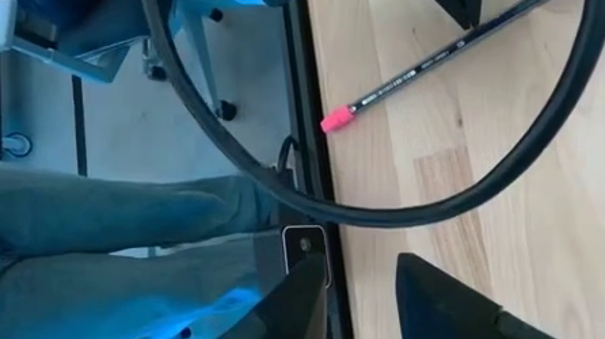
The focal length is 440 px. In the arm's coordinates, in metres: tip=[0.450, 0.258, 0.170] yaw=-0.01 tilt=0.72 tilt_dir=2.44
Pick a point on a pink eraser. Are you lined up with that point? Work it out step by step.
Pink eraser: at (339, 117)
Spot straight below the gripper: (508, 249)
Error right in the image ~ -0.105 m
Error up in the image ~ 0.089 m
Image right, in the arm's axes = (cos(yaw), sin(yaw)) = (cos(-0.01), sin(-0.01)) = (1.000, -0.010)
Image up, in the arm's axes = (-sin(yaw), cos(yaw)) = (0.010, 1.000)
Move = error right * image right + error up * image up = -0.105 * (1.000, -0.010) + 0.089 * (0.010, 1.000) = (-0.104, 0.090) m
Goal = tip + move = (0.450, 0.258) + (-0.104, 0.090) = (0.346, 0.348) m
Length of the move = sqrt((-0.104)**2 + 0.090**2) = 0.138 m
Lined up (within 0.02 m)? 0.138 >= 0.02, so no
